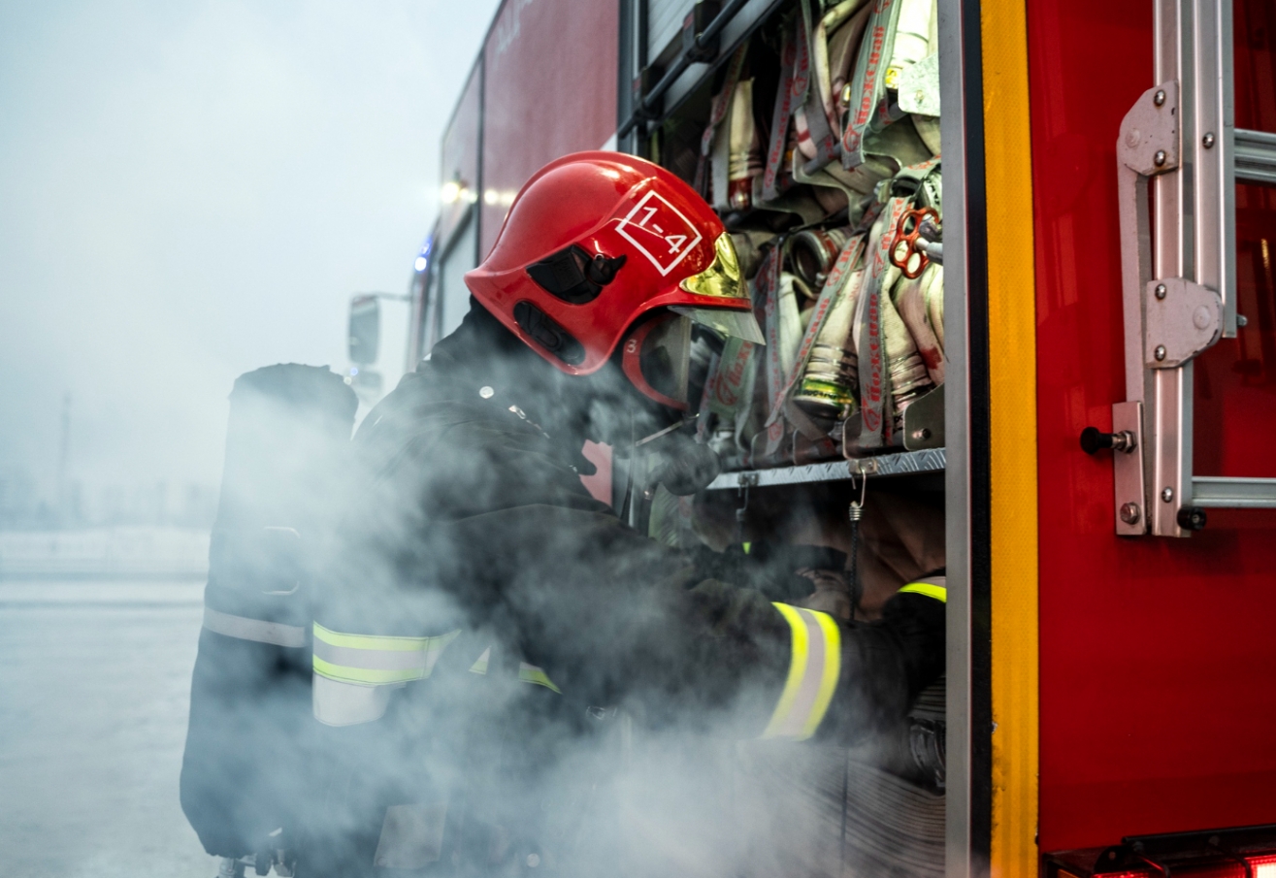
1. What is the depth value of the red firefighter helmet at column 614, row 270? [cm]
Somewhere near 131.7 cm.
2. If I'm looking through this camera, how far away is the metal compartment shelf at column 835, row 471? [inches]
52.7 in.
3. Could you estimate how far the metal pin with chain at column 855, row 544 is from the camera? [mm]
Estimated at 1275 mm.
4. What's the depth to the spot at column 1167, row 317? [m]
0.887 m from the camera.
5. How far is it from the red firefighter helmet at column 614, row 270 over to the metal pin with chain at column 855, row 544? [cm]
roughly 43.5 cm
